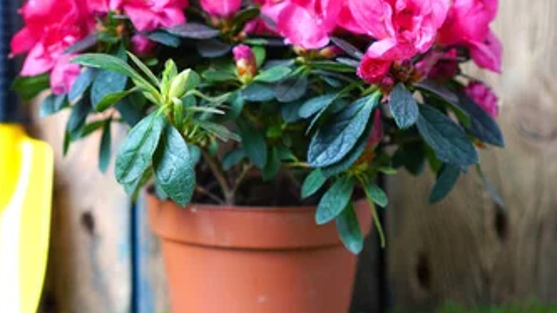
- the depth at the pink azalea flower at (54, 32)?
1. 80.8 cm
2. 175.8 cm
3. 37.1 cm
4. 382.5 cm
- 1
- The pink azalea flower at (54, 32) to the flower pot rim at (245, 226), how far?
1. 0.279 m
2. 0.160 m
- 2
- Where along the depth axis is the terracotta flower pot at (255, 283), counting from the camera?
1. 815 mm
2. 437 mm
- 1
